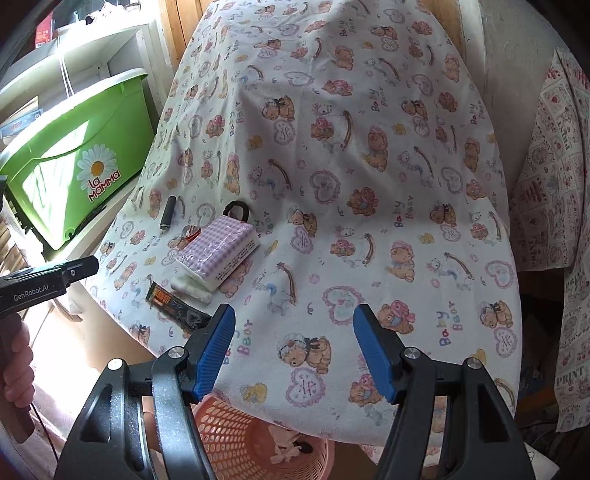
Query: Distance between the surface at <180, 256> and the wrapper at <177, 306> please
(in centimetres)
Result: 5 cm.
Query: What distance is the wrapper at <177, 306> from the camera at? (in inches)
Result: 7 in.
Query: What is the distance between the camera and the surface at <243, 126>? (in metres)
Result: 0.22 m.
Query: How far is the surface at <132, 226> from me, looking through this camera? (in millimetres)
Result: 309 mm.
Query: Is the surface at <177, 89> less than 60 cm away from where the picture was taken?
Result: Yes.
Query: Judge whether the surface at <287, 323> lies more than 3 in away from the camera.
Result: Yes.
